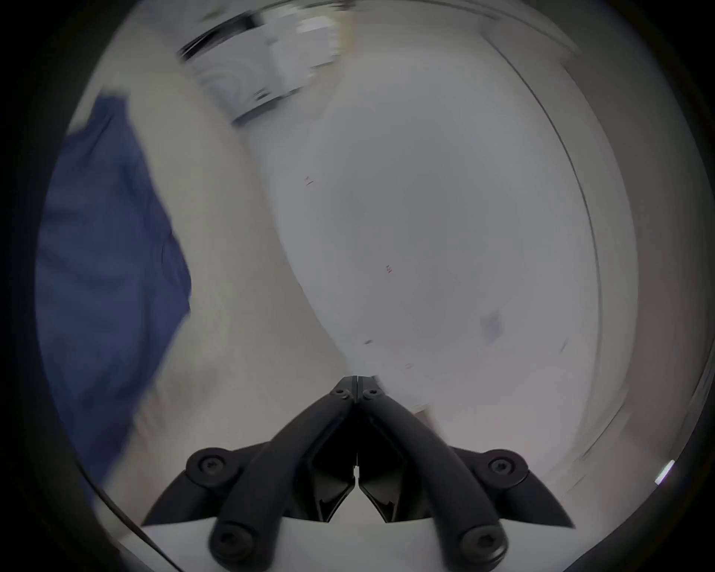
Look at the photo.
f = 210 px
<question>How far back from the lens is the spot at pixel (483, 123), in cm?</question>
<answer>102.7</answer>
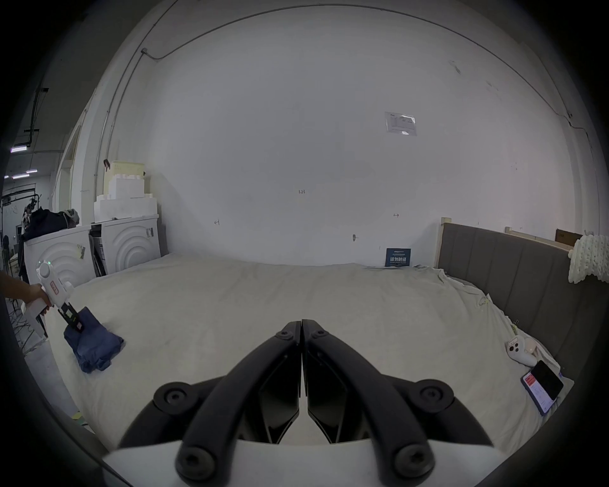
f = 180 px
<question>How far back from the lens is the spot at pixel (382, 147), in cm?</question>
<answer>99.4</answer>
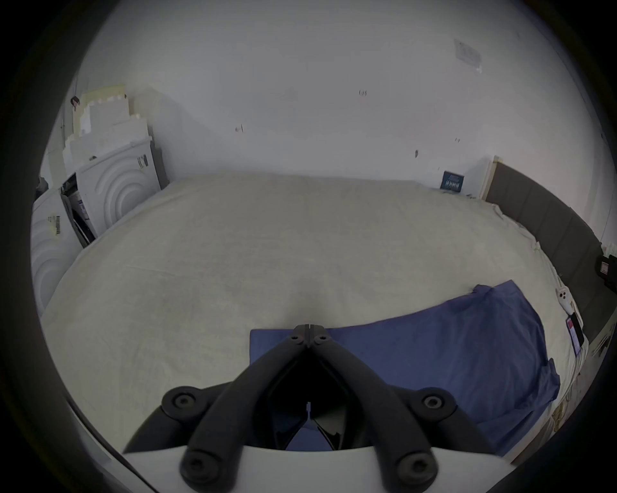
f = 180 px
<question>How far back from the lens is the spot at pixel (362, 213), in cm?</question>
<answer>54.1</answer>
